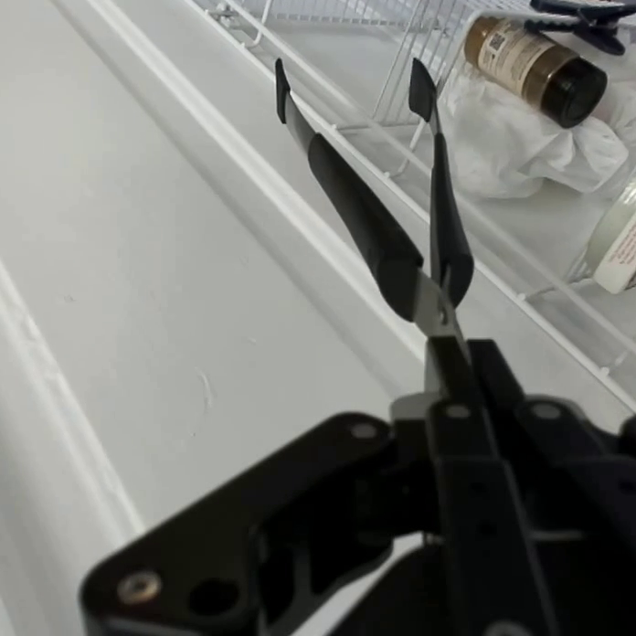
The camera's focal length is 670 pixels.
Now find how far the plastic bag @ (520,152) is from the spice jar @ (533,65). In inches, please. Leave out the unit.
2.3
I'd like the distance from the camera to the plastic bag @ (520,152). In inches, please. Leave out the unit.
18.6
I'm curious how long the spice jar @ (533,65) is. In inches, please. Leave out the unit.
4.3
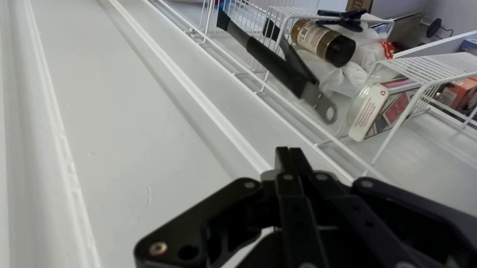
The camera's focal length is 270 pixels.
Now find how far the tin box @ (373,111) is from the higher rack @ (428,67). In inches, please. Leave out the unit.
3.9
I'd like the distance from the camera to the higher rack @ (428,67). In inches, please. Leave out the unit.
12.3
